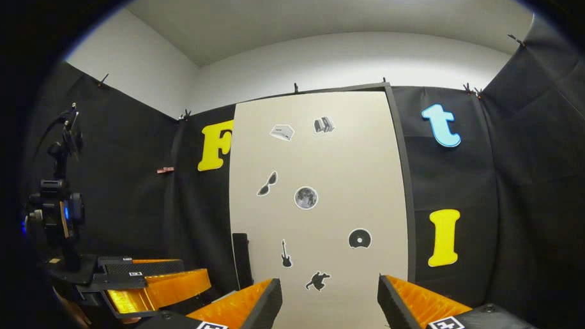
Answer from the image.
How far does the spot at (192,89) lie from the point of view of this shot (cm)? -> around 159.2cm
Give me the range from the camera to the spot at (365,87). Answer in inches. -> around 17.2in
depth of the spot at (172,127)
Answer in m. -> around 1.098m
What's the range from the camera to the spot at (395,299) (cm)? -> around 8.2cm
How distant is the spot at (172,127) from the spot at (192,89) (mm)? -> around 732mm
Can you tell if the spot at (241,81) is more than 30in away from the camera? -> yes
